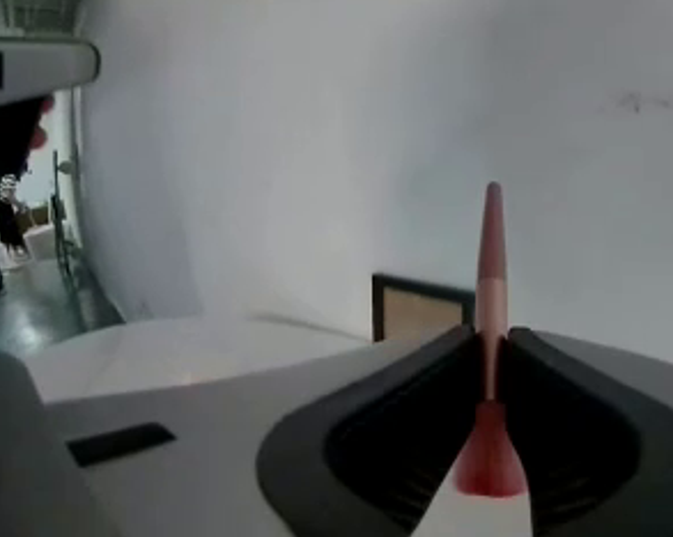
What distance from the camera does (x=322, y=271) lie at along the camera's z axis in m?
0.571

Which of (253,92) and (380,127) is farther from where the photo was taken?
(253,92)

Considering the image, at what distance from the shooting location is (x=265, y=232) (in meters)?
0.668

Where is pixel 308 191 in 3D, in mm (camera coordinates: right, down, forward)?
(-44, -112, 540)

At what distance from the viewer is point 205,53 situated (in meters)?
0.706

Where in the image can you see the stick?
(490, 255)

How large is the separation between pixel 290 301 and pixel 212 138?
1.237ft

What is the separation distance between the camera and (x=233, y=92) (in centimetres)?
64.3

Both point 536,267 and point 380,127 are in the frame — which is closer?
point 536,267

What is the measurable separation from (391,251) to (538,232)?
0.196 m

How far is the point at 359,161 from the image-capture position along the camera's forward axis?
0.446 meters

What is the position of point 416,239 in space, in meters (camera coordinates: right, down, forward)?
(0.093, -0.032, 0.416)

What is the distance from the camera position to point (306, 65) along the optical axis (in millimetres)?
472

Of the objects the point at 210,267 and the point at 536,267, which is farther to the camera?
the point at 210,267

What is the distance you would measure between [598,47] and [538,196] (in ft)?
0.513

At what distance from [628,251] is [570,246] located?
2.22 inches

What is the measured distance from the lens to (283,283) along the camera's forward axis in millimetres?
667

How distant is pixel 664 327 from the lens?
23.9cm
